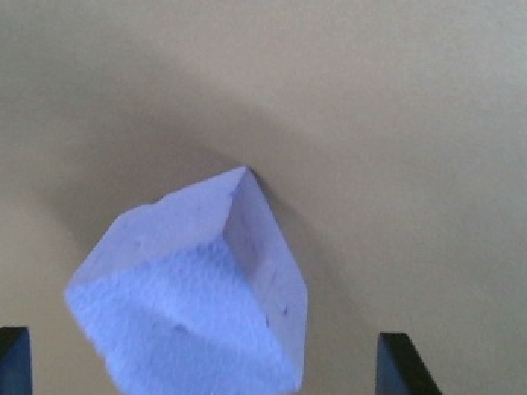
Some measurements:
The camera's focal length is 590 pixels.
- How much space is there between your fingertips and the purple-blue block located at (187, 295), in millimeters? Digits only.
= 22
